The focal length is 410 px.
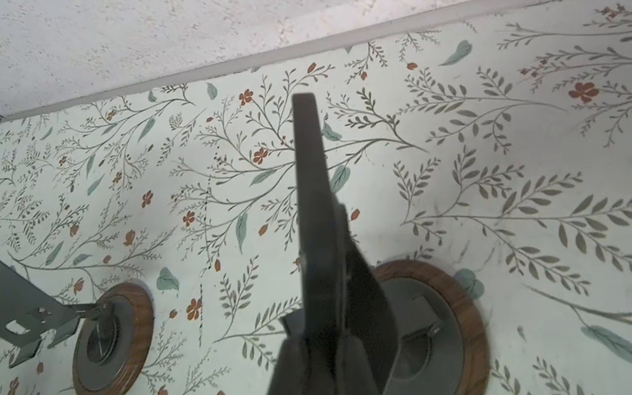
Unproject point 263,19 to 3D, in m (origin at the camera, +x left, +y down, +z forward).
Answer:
(0.057, -0.183, 0.429)

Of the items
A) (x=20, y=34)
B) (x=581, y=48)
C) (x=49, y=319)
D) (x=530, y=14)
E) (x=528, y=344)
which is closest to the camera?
(x=528, y=344)

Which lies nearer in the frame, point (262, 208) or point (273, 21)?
point (262, 208)

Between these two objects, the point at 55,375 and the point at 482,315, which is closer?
the point at 482,315

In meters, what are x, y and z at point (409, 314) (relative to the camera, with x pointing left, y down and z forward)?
(-0.055, 0.062, 0.254)

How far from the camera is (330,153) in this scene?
0.344 meters

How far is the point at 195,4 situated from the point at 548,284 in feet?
1.321

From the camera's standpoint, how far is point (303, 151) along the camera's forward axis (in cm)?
10.3

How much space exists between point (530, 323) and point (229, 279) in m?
0.222

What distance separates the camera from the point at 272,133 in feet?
1.267

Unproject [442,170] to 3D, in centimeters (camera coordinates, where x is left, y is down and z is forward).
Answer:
(-8.9, -1.9, 29.0)

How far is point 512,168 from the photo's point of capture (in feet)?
0.872

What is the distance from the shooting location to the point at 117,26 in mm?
482

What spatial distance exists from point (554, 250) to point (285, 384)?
0.214 metres

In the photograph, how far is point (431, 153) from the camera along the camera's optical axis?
29.8 centimetres

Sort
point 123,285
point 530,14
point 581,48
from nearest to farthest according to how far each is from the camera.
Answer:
point 581,48, point 530,14, point 123,285

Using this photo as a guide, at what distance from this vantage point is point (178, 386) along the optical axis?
34.8 cm

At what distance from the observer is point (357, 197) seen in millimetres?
319

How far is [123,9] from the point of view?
45.2cm

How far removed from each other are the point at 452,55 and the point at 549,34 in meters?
0.068

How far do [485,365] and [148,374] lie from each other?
26.7cm

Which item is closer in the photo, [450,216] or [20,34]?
[450,216]

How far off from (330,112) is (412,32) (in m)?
0.097
